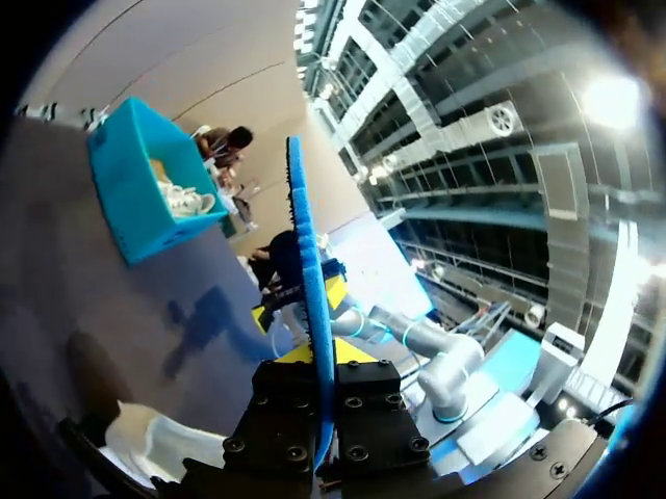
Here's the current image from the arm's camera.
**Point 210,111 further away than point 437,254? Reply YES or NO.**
NO

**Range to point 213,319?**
0.49 m

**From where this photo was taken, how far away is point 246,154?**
2.25 m

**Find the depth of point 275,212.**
2.31 m

